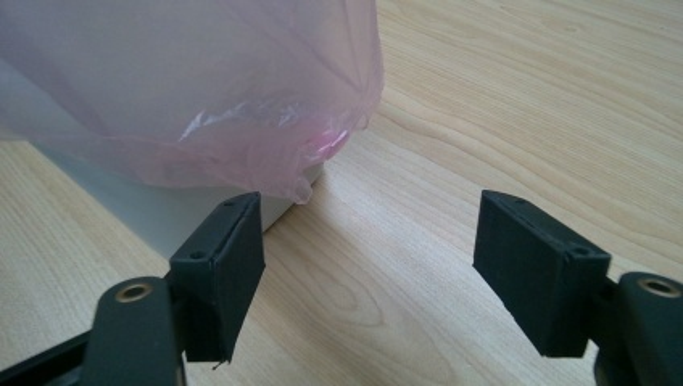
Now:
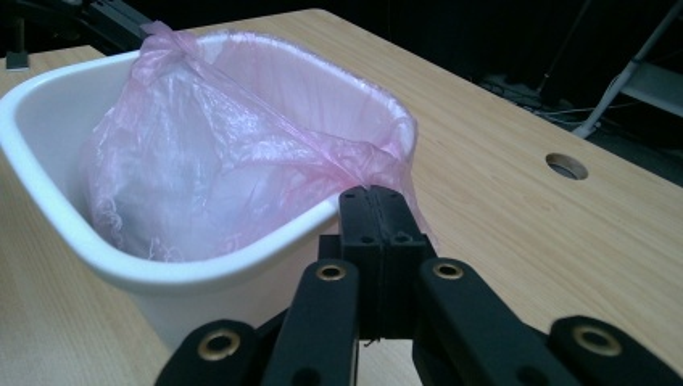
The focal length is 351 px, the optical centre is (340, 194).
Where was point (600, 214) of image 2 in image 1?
[638, 26]
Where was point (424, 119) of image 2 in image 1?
out of view
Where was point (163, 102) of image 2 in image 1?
out of view
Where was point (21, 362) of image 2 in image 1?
out of view
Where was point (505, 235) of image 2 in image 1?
[524, 63]
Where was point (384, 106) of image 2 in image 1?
out of view
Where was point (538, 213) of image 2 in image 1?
[562, 35]
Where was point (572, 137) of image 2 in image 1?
out of view
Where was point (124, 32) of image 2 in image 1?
moved
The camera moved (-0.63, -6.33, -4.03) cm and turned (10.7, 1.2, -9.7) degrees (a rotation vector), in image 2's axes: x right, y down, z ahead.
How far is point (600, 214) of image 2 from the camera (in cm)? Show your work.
In image 1: (638, 26)
Lens distortion: small
Without the rotation = (638, 26) rotated by (-10.7, -1.2, 9.7) degrees = (627, 149)
Parallax in y = 149 - 214 = -65 px
Pixels from centre = 149 - 194 = -45 px
Depth = (focal length · move down - pixels from centre · move ahead) / parallax = (351 · (-6.33) - (-45) · (-4.03)) / (-65) = (-2221.83 - 181.35) / (-65) = -2403.18 / (-65) = 37.0 cm
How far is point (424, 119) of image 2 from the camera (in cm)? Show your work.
In image 1: out of view, so can't triangulate
Estimated depth ≈ 44.8 cm
